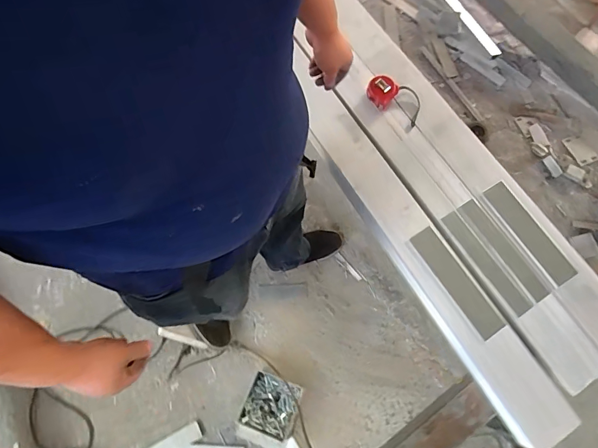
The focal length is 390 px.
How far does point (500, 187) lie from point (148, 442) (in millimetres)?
1233

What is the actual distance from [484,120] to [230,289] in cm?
122.6

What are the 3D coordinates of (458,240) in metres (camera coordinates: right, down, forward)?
(0.346, 0.036, 0.823)

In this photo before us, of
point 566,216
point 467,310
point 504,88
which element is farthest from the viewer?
point 504,88

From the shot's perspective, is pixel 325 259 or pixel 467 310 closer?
pixel 467 310

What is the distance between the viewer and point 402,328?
1.308 metres

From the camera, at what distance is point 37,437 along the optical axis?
1.298 meters

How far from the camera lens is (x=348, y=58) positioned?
26.93 inches

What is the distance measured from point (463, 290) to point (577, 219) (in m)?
0.866

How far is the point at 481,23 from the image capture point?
1.509 meters

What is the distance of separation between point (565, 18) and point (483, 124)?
553 mm

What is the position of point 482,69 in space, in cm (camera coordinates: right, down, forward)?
(73.2, -61.6, 148.7)

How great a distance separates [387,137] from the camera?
0.895 metres

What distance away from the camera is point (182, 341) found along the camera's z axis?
126.7 centimetres

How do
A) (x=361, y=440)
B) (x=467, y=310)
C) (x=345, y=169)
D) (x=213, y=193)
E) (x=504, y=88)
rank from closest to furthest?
(x=213, y=193) < (x=467, y=310) < (x=345, y=169) < (x=361, y=440) < (x=504, y=88)

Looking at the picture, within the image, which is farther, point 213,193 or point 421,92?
point 421,92

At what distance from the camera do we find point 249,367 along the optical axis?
1276 millimetres

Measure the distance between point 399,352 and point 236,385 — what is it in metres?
0.533

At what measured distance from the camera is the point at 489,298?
30.90 inches

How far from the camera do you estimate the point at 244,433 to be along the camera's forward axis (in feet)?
4.058

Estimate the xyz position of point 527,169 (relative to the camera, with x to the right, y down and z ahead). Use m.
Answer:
(0.871, -0.206, 1.418)

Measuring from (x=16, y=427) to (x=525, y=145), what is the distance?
1.969 meters

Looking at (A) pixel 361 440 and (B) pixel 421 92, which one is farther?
(A) pixel 361 440
